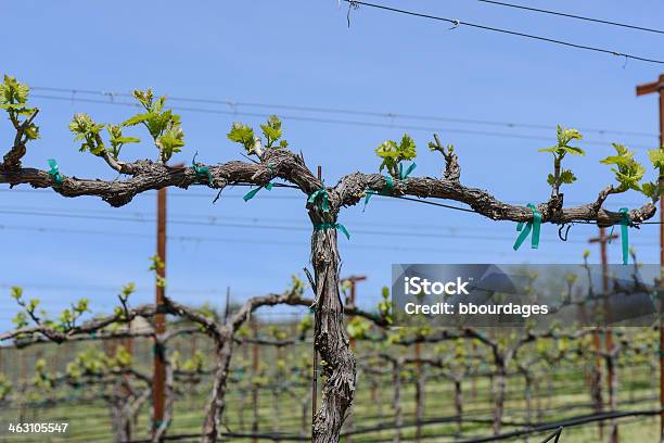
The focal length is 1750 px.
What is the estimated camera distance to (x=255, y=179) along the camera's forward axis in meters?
7.34

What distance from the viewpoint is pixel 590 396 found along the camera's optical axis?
37656mm

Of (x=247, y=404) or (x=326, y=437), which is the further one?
(x=247, y=404)

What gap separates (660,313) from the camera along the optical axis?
59.4 feet

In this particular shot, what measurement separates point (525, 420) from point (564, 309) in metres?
8.81

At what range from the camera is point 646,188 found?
9.82 meters

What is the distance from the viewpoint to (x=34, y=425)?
1385 cm

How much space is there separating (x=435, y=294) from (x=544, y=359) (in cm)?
2263

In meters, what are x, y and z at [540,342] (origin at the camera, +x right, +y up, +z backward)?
(3.55, -2.06, -29.75)

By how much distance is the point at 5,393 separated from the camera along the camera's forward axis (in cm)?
3412

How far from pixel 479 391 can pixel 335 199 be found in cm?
3899

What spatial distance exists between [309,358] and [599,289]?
1043 centimetres

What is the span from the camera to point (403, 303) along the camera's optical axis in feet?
34.3

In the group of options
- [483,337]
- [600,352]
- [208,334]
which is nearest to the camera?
[208,334]

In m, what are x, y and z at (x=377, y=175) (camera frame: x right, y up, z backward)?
(0.21, 0.21, -8.08)

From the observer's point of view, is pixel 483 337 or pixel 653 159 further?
pixel 483 337

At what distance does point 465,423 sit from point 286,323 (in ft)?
34.4

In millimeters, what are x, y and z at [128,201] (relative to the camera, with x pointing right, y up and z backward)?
(-830, 82, -7145)

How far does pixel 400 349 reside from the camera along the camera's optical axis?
41.5 meters

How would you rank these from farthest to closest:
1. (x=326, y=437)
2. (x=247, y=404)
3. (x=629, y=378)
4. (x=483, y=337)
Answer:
1. (x=629, y=378)
2. (x=247, y=404)
3. (x=483, y=337)
4. (x=326, y=437)

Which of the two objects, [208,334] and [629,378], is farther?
[629,378]

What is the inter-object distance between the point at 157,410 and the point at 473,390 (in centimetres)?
2528

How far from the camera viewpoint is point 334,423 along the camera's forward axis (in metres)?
7.25
